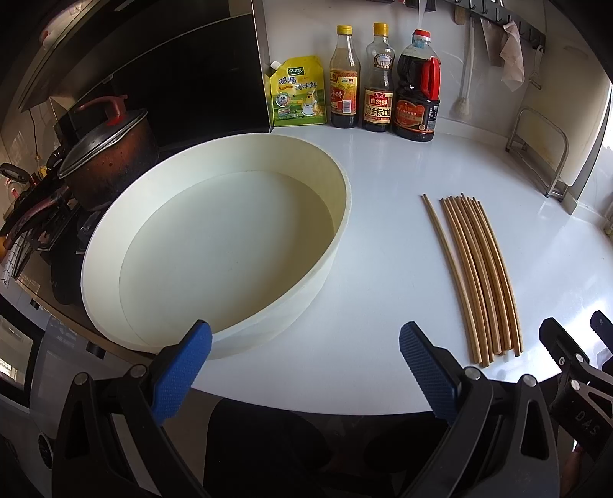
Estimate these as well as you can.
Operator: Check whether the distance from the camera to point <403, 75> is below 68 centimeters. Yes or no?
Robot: Yes
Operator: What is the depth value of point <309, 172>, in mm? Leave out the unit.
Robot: 272
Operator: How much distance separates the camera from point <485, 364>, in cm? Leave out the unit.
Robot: 15.6
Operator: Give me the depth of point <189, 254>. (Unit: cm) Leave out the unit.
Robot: 23.2
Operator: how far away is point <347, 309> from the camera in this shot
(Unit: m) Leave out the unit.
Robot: 0.211
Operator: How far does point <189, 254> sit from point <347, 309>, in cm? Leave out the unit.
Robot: 17.4
